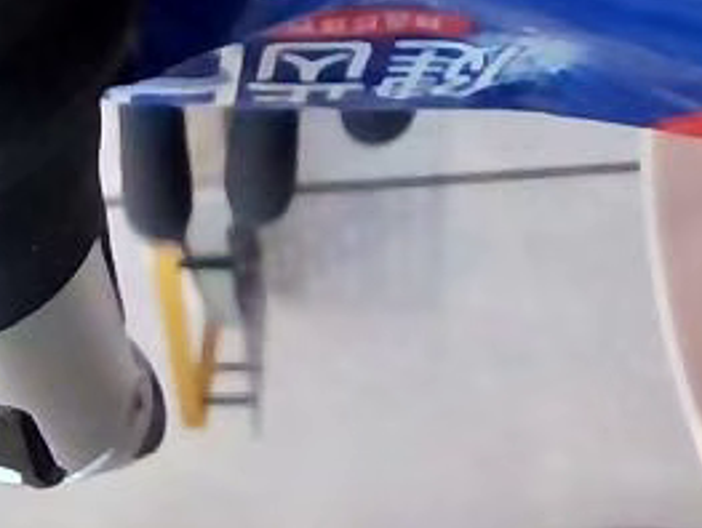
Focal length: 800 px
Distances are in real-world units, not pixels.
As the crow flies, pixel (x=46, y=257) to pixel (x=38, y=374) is 0.027 metres.
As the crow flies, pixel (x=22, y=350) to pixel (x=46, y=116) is 0.042 metres.
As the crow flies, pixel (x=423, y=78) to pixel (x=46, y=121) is 0.053 metres.
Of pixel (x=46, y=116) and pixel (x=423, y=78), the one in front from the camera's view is pixel (x=46, y=116).
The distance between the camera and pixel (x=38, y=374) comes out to 0.104 metres.
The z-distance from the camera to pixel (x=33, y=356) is 0.100 metres.
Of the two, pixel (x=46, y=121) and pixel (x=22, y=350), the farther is pixel (x=22, y=350).
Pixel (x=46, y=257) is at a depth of 0.084 metres.
